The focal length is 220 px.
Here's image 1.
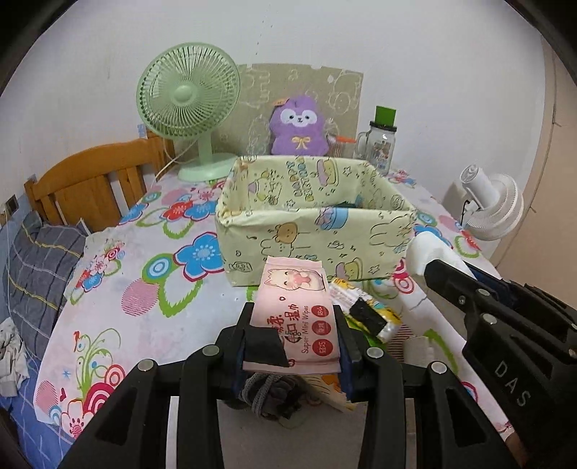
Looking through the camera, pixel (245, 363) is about 3.2 in away.
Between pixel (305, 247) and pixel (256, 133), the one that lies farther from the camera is pixel (256, 133).
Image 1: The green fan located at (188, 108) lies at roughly 12.9 in from the camera.
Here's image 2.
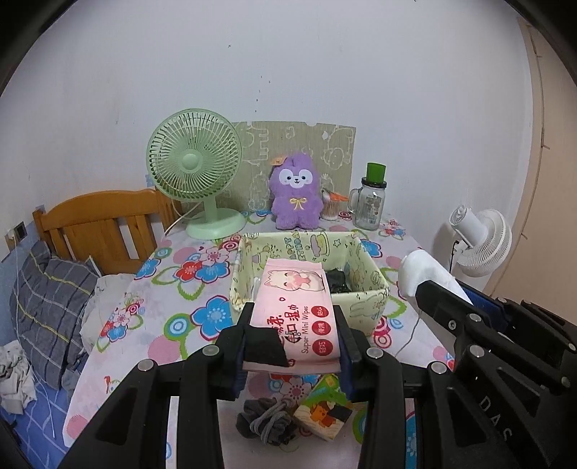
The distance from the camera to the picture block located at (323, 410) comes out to 7.7 in.
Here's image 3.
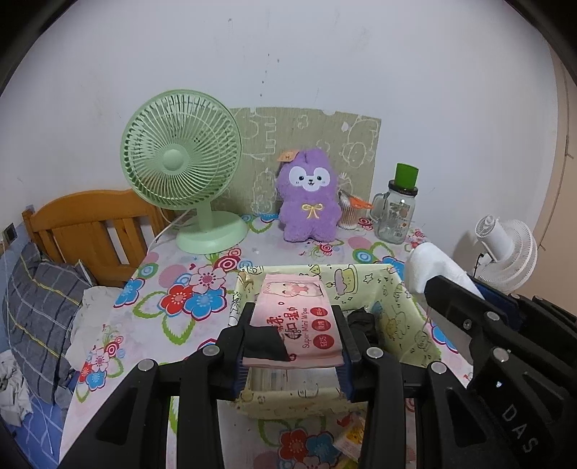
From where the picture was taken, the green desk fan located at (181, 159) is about 11.4 in away.
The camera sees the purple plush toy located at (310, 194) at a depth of 18.1 in.
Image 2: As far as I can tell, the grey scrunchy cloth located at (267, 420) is 7.0 in from the camera.
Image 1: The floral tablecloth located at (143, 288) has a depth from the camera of 9.3 in.
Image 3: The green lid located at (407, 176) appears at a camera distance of 16.5 in.
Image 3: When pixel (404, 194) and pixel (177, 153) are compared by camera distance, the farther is pixel (404, 194).
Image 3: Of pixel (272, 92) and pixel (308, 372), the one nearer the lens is pixel (308, 372).
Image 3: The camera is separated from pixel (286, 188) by 18.8 in.
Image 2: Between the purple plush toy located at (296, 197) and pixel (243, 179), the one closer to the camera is the purple plush toy located at (296, 197).
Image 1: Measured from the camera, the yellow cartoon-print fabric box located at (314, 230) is 7.8 in away.
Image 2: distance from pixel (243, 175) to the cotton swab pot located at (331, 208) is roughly 11.3 in
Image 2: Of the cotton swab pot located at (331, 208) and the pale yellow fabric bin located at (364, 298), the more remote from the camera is the cotton swab pot.
